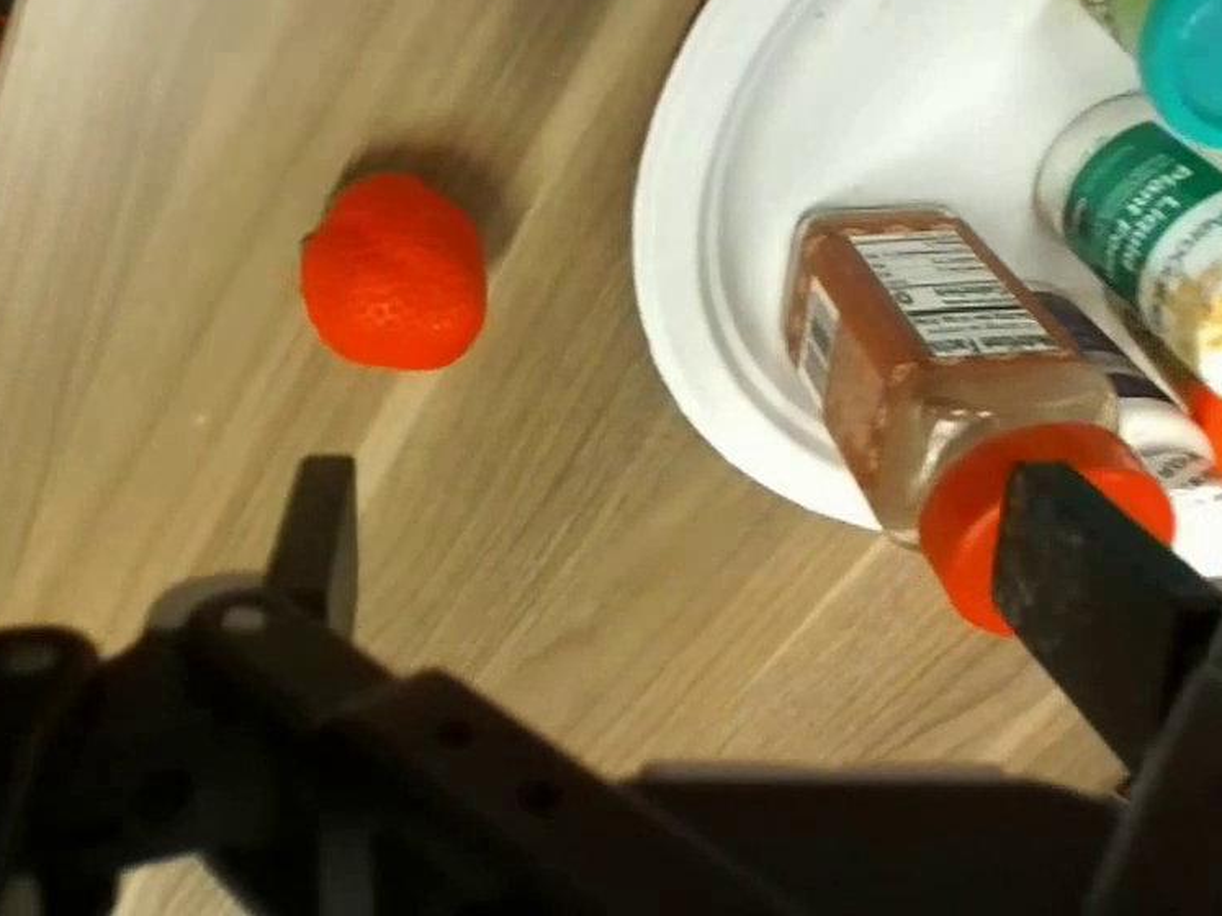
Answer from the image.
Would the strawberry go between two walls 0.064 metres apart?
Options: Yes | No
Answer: Yes
